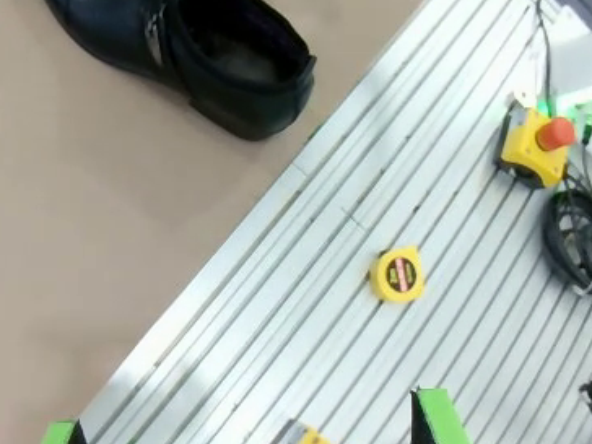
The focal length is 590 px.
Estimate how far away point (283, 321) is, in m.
0.621
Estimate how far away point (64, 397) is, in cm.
42.2
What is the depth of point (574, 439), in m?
0.706
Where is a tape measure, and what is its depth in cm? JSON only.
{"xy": [397, 275], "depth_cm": 63.8}
